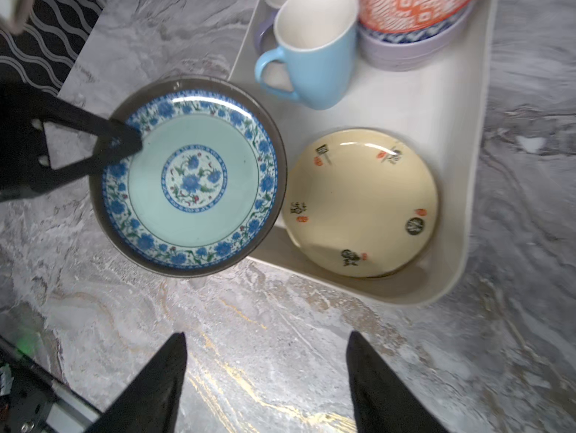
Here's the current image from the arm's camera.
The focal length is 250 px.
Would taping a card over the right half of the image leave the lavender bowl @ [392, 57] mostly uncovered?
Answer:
no
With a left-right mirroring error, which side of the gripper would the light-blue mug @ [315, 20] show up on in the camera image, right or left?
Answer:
left
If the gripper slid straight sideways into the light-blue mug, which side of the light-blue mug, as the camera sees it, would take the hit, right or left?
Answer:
left
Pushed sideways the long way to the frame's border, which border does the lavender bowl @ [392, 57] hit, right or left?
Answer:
left
